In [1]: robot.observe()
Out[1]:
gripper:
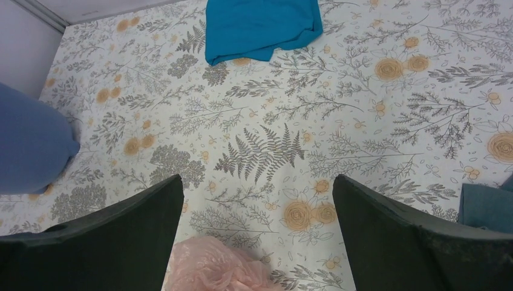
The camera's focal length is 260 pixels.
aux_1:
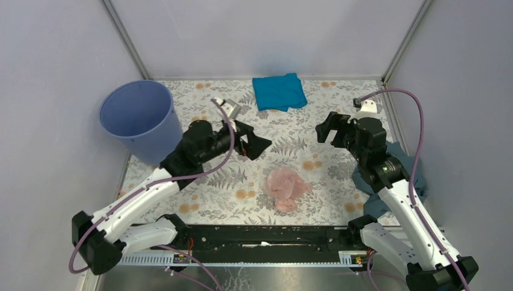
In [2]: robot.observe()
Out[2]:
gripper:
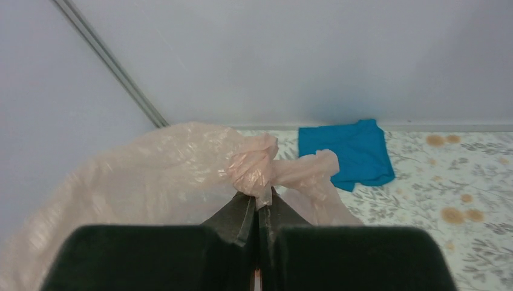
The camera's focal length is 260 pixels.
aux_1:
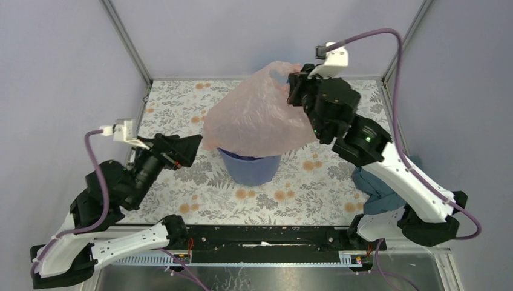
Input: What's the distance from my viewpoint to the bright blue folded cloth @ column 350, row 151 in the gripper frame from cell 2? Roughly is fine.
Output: Approximately 68 cm.
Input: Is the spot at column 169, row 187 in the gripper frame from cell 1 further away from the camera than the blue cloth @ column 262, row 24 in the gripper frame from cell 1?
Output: No.
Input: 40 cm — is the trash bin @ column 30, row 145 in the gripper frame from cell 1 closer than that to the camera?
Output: No.
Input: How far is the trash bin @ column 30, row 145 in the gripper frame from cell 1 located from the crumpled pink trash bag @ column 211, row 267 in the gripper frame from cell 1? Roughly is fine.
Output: Approximately 44 cm.
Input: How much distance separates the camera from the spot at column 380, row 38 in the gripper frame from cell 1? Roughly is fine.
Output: Approximately 42 cm.
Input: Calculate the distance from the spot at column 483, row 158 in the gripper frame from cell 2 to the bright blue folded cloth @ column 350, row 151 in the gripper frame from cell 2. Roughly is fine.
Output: Approximately 29 cm.
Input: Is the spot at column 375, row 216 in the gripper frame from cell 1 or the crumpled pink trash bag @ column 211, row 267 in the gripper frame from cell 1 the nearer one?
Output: The spot at column 375, row 216 in the gripper frame from cell 1.
